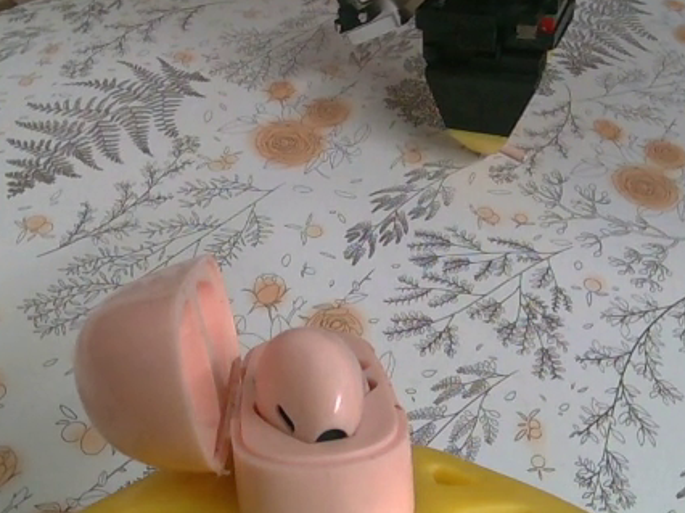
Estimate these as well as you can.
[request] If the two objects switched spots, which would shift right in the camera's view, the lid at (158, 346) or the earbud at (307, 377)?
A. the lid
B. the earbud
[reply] A
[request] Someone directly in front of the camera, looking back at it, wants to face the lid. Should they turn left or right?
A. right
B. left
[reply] A
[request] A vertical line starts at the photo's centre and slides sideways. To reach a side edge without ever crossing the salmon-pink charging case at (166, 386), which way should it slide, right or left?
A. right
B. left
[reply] A
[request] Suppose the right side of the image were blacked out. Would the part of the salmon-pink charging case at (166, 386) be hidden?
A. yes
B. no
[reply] B
